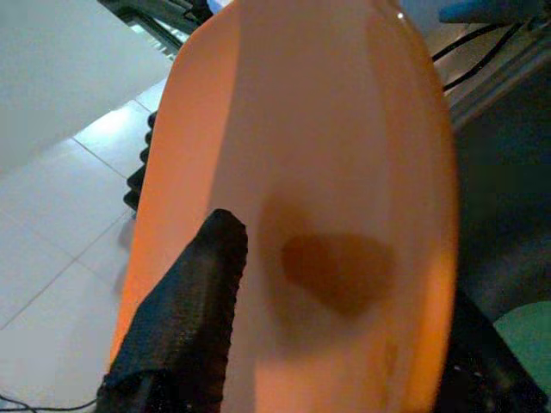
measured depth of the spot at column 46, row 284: 81.5 centimetres
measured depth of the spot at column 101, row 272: 87.6 centimetres
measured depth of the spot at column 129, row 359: 5.8 centimetres
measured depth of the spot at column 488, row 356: 6.1 centimetres
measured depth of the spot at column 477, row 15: 28.9 centimetres
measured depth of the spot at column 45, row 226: 86.9 centimetres
